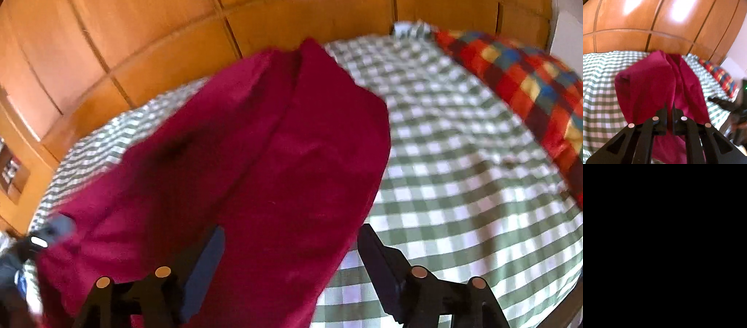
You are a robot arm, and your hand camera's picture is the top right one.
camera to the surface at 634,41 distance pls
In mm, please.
roughly 444 mm
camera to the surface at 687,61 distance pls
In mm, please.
roughly 531 mm
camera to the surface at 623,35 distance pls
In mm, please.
roughly 381 mm
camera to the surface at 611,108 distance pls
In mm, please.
roughly 168 mm
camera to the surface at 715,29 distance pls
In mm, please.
roughly 542 mm
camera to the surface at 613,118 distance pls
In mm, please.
roughly 151 mm
